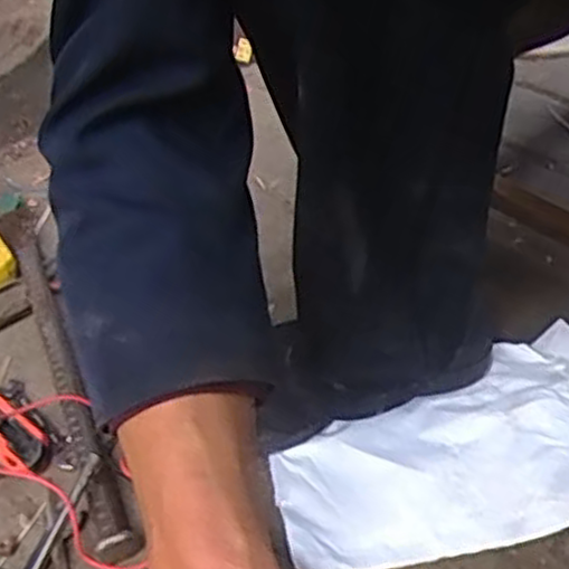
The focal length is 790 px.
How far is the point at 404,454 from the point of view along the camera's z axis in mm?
588

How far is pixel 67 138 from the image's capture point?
322mm

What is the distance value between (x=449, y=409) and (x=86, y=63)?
41.3 centimetres

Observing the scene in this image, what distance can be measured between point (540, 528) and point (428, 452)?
91 mm

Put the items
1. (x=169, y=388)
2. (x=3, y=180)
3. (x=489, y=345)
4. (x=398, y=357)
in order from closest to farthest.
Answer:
1. (x=169, y=388)
2. (x=398, y=357)
3. (x=489, y=345)
4. (x=3, y=180)

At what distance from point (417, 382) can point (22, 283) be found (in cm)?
41.2

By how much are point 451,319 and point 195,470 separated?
302 mm

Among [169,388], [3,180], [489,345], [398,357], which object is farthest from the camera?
[3,180]

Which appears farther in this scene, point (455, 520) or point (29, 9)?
point (29, 9)

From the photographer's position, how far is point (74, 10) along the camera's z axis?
313 millimetres

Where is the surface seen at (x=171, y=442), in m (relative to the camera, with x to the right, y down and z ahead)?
(-0.042, 0.058, 0.291)

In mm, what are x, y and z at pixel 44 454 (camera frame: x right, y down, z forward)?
(-185, 130, 600)

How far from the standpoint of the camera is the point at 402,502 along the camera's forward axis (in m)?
0.559

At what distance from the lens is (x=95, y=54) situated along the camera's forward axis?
1.030 feet

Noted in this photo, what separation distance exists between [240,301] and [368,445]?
300 mm

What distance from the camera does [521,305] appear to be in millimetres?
719

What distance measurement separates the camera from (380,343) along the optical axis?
18.88 inches

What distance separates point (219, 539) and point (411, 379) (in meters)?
0.287

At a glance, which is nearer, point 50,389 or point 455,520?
point 455,520

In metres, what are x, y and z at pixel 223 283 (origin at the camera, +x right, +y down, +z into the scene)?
(-0.026, -0.001, 0.326)

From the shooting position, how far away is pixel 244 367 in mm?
314

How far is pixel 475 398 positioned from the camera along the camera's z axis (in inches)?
24.68

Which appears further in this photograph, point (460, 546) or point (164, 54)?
point (460, 546)
